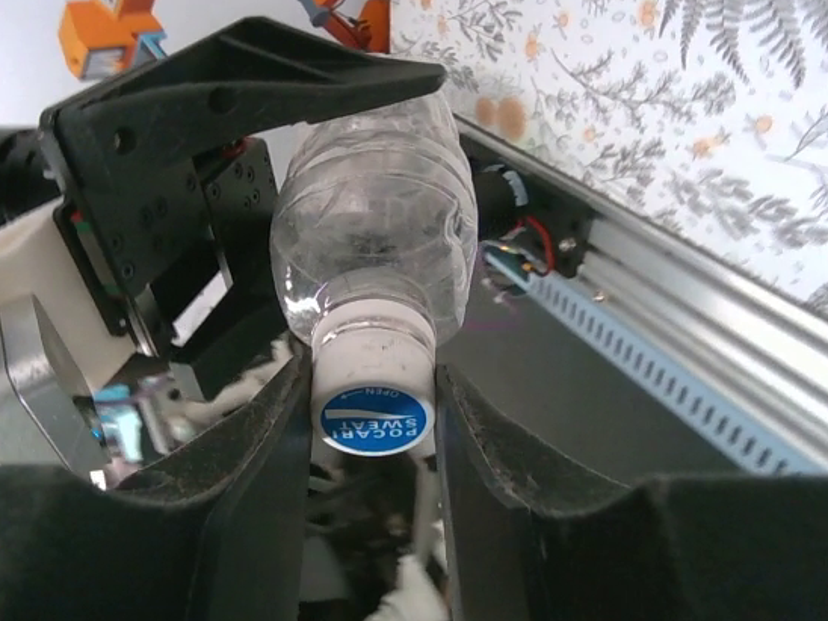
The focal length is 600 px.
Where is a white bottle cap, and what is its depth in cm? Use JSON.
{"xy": [373, 346], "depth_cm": 13.4}
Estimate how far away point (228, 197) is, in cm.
22.8
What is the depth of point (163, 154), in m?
0.169
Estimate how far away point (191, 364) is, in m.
0.197
